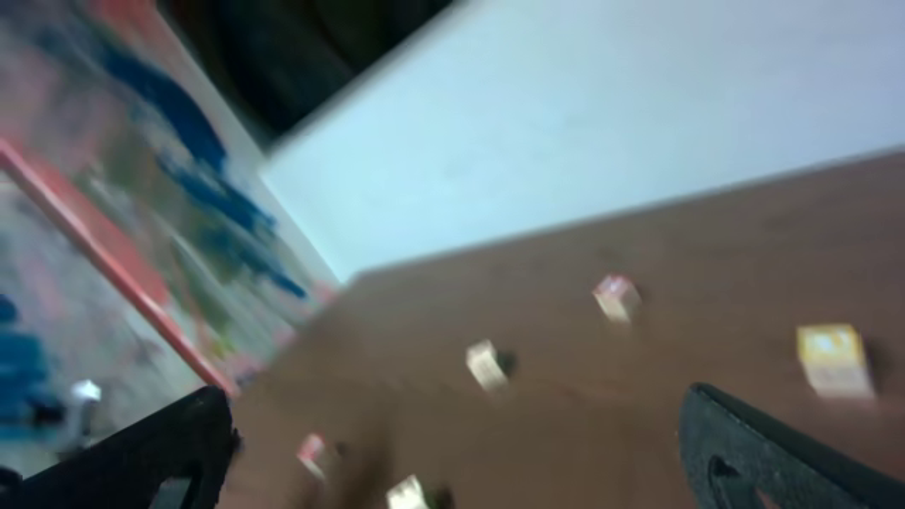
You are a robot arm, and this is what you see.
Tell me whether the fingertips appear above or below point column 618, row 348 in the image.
below

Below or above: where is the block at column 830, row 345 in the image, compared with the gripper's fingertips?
above

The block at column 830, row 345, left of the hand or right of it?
right

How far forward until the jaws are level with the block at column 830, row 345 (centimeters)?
17.4

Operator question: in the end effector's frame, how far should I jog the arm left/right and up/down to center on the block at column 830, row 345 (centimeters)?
right 24.7, down 10.6

